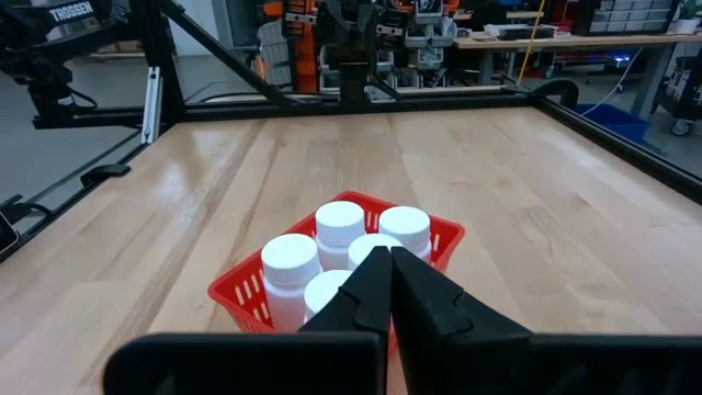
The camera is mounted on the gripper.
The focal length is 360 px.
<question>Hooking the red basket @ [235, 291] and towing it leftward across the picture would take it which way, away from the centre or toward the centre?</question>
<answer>away from the centre</answer>
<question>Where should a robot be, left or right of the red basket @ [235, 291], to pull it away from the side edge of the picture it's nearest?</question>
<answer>right</answer>
